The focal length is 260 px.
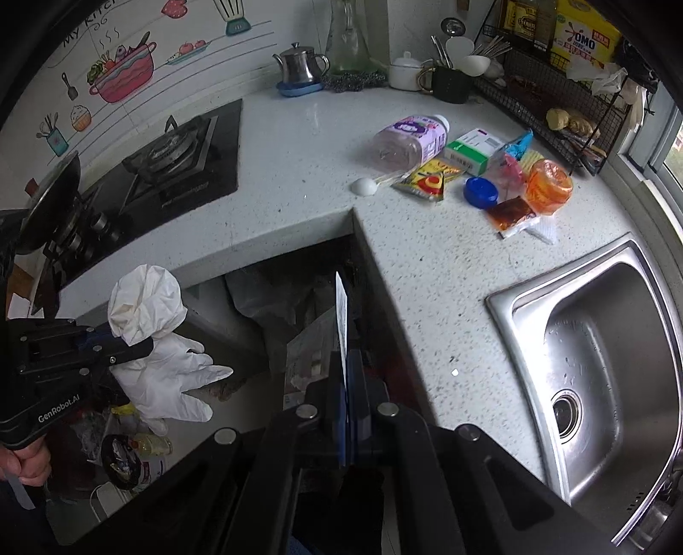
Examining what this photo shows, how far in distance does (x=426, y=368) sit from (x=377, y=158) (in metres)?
0.278

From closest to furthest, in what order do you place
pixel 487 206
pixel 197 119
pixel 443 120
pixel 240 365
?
pixel 487 206 → pixel 443 120 → pixel 197 119 → pixel 240 365

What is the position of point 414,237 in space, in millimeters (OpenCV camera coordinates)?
(75, -56, 262)

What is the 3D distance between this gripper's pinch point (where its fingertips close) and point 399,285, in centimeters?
12.8

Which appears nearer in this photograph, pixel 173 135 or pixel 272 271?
pixel 173 135

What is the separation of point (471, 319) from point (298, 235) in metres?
0.214

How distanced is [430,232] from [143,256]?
38.9cm

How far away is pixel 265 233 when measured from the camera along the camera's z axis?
11.23 inches

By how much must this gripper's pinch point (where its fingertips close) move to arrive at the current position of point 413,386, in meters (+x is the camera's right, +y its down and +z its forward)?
(0.063, 0.050, 0.089)

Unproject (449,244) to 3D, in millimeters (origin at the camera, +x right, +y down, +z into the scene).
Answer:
(112, -48, 253)

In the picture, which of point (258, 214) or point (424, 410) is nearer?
point (424, 410)

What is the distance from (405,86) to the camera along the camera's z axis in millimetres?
431

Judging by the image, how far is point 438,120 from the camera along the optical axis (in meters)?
0.296

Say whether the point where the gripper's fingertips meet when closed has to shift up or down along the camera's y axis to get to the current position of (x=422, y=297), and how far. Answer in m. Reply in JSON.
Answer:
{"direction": "up", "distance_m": 0.030}

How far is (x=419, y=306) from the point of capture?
0.227m

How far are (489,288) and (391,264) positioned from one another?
0.336 ft

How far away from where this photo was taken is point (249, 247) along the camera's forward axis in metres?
0.295

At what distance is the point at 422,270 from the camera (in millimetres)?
243

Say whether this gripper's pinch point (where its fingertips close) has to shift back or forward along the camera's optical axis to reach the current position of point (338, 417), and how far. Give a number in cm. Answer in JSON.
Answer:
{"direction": "back", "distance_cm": 5.4}

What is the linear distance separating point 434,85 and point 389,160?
318 millimetres

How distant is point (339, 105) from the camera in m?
0.420

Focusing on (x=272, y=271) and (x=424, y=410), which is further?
(x=272, y=271)

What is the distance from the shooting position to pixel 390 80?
43.0 cm

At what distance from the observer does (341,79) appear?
0.437 meters

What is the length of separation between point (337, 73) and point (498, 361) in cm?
65.6

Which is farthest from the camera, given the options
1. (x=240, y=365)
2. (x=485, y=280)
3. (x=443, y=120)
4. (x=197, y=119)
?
(x=240, y=365)

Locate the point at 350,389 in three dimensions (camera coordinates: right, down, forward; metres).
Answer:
(0.003, 0.036, 0.091)
